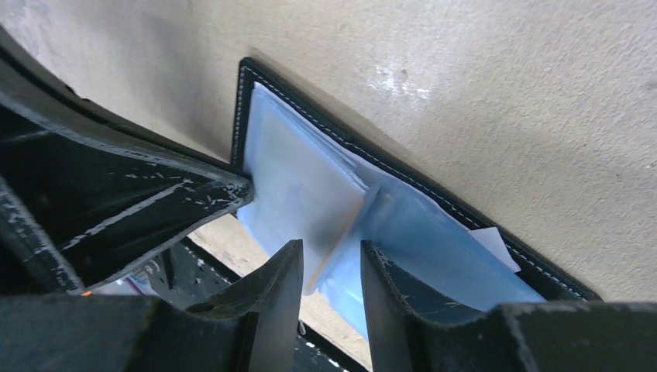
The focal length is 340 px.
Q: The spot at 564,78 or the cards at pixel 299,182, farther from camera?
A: The cards at pixel 299,182
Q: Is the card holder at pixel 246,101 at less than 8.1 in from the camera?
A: Yep
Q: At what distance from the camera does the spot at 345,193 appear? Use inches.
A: 5.2 in
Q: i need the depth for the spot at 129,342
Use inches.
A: 1.2 in
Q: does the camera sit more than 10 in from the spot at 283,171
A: Nope
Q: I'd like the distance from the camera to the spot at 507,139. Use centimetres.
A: 10.1 cm
